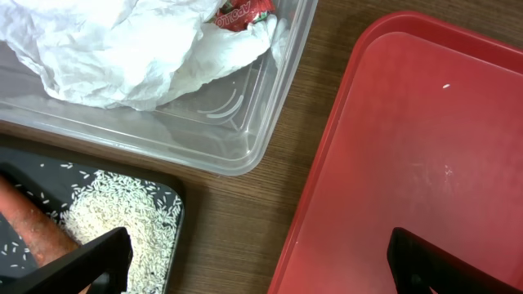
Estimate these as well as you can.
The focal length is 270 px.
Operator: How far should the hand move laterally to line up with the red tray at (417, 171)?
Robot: Right 16.1 cm
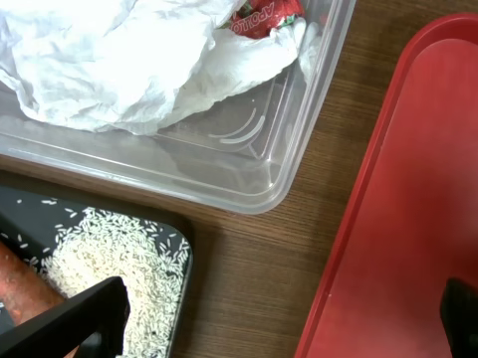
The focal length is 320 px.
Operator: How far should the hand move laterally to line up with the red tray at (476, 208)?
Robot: Right 16.1 cm
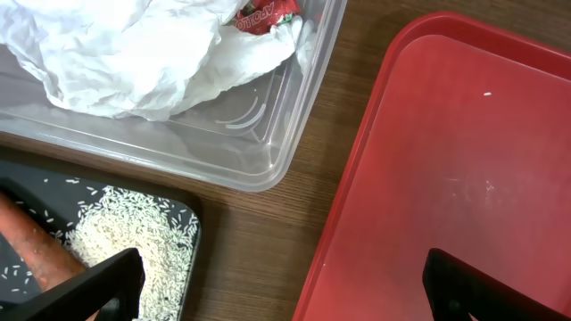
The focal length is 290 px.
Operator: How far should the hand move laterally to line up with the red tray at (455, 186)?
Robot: Right 16.1 cm
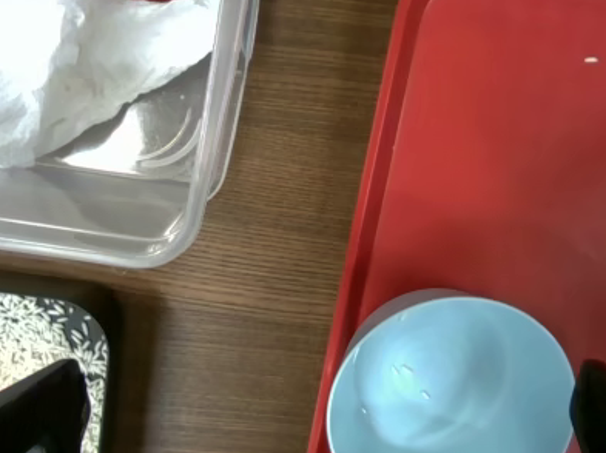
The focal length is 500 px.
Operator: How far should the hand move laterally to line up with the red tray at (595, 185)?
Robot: Right 14.0 cm
